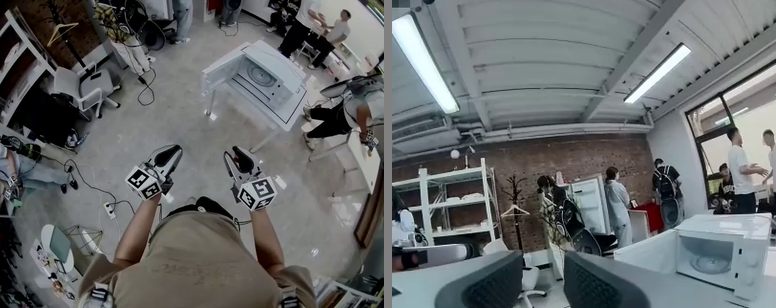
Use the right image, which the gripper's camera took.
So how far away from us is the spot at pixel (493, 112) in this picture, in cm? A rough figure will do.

about 230 centimeters

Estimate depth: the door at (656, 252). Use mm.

about 608 millimeters

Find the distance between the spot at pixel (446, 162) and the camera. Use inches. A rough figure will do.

about 80 inches

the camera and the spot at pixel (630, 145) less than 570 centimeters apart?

yes

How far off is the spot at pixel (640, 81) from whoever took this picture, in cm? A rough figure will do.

about 256 centimeters

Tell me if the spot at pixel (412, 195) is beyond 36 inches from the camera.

yes

